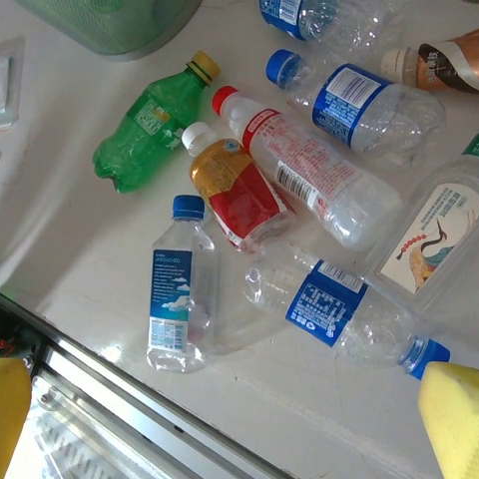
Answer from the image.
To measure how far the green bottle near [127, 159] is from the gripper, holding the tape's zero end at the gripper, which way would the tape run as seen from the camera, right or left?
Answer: left
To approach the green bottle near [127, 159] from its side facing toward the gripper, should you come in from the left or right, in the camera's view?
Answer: right
